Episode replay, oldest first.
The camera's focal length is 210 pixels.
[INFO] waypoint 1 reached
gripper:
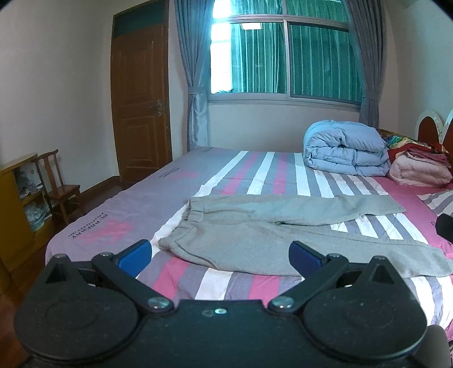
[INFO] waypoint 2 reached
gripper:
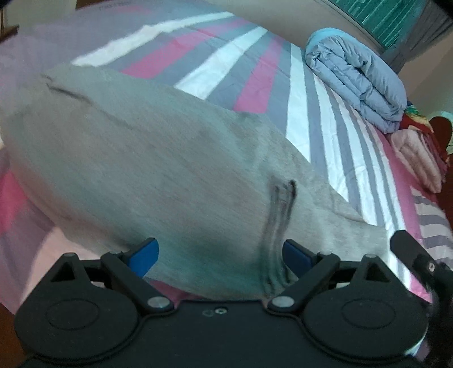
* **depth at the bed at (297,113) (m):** 0.4
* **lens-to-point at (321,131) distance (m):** 0.4
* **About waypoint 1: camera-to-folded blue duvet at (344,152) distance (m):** 1.0
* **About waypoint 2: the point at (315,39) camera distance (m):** 0.6
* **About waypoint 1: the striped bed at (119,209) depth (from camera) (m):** 0.7
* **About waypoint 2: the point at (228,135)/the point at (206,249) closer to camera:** point at (206,249)
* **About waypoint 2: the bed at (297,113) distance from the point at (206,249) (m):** 0.4
